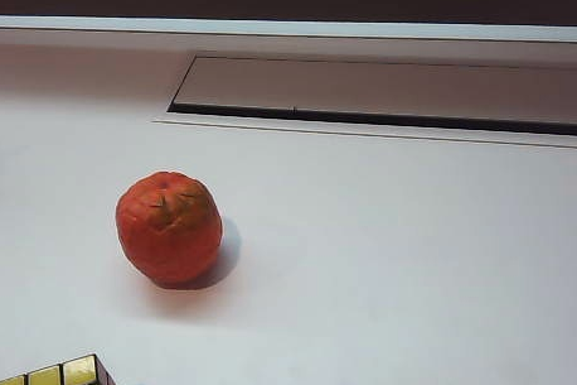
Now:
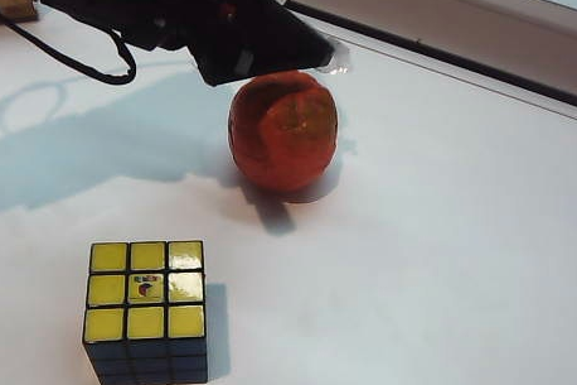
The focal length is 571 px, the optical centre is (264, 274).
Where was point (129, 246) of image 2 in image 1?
[26, 377]
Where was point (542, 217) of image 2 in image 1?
[434, 242]
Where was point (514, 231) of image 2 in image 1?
[410, 262]
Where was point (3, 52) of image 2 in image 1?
out of view
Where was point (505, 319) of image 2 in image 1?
[415, 349]
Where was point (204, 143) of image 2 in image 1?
[109, 254]
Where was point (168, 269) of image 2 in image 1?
out of view
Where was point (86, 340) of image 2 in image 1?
out of view
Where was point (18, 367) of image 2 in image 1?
out of view
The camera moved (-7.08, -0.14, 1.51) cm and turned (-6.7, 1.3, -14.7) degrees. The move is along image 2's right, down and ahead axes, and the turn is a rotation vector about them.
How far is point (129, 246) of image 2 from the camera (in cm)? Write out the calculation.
Match in image 1: (26, 377)
Lens distortion: small
Corrected for the turn = (26, 377) rotated by (6.7, -1.3, 14.7) degrees = (3, 245)
Shift in x = 3 − 129 = -126 px
Pixels from centre = 3 − 264 = -261 px
Depth = (focal length × move right − pixels from centre × move ahead) ÷ shift = (571 × (-7.08) − (-261) × 1.51) ÷ (-126) = (-4042.68 − (-394.11)) ÷ (-126) = -3648.57 ÷ (-126) = 29.0 cm
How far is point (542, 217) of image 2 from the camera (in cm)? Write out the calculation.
Match in image 1: (434, 242)
Lens distortion: small
Corrected for the turn = (434, 242) rotated by (6.7, -1.3, 14.7) degrees = (433, 218)
Shift in x = 433 − 542 = -109 px
Pixels from centre = 433 − 264 = 169 px
Depth = (focal length × move right − pixels from centre × move ahead) ÷ shift = (571 × (-7.08) − 169 × 1.51) ÷ (-109) = (-4042.68 − 255.19) ÷ (-109) = -4297.87 ÷ (-109) = 39.4 cm
